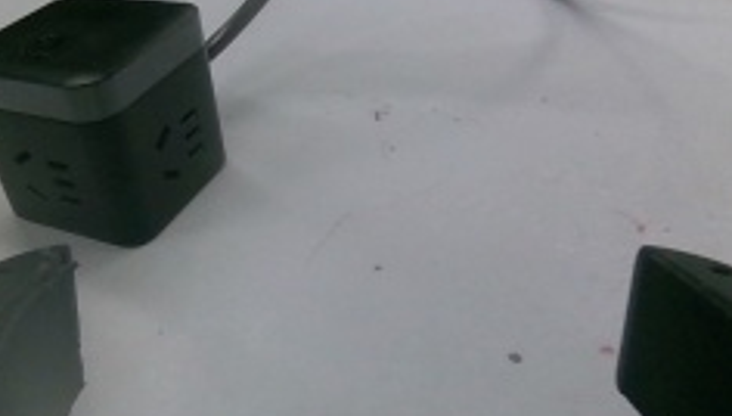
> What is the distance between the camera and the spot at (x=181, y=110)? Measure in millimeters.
206 mm
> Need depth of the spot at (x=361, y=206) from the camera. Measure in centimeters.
21.7 cm
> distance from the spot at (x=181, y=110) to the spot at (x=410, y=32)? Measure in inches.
5.7 in
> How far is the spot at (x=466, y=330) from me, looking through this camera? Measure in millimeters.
173 mm
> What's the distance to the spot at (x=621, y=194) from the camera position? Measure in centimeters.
21.6 cm
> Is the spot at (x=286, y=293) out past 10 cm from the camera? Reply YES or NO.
YES
